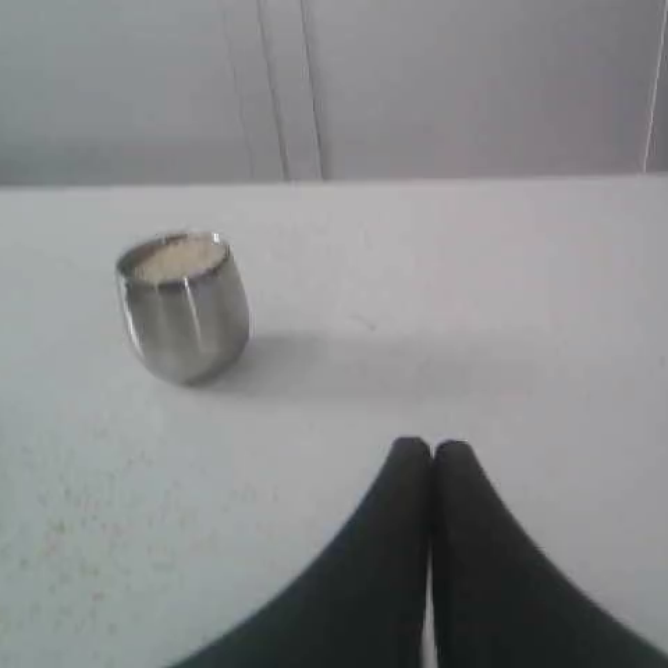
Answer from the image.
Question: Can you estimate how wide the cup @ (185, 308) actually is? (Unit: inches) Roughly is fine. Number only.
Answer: 3

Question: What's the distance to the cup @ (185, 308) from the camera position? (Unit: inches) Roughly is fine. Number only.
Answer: 16

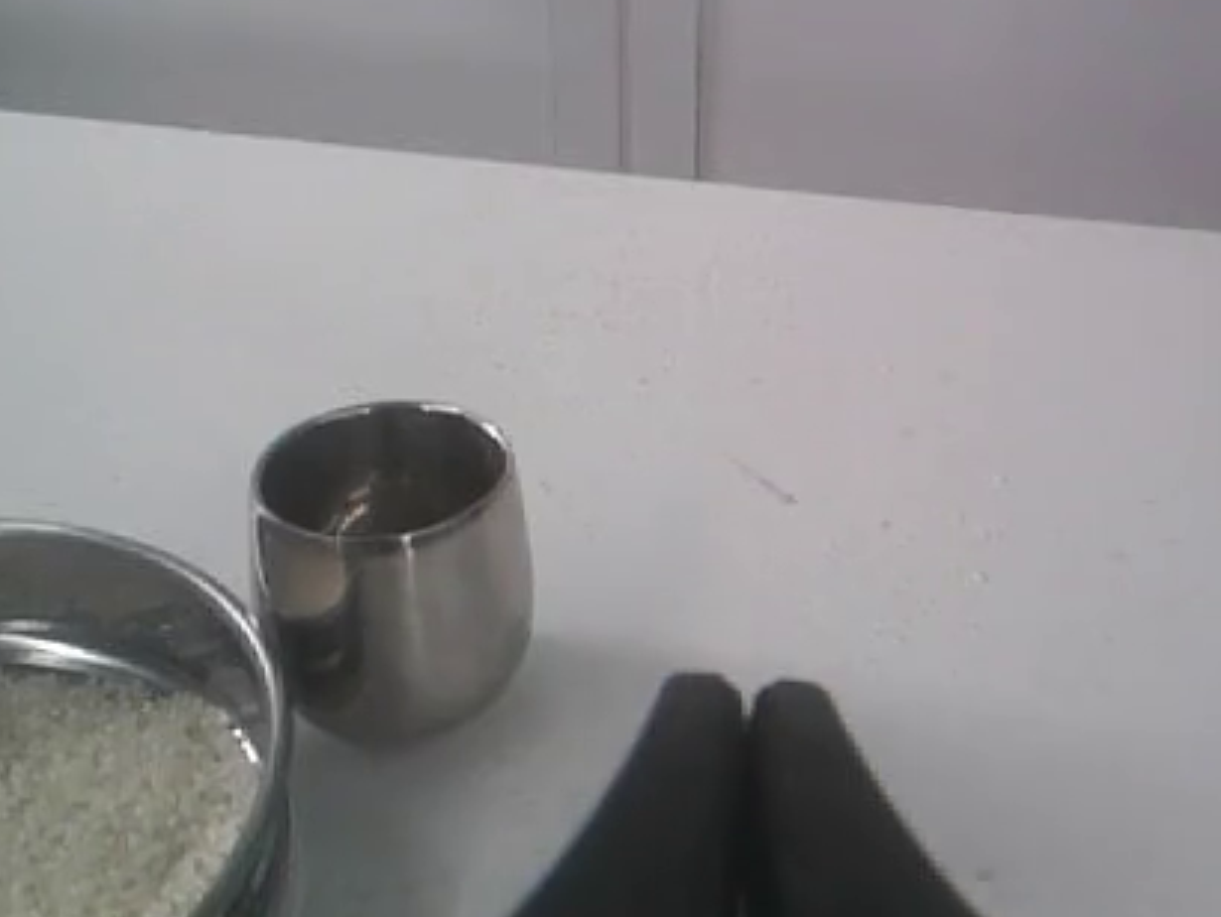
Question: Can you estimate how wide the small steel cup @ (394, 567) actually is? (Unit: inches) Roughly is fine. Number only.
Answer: 3

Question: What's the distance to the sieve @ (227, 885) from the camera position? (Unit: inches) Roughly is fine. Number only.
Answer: 12

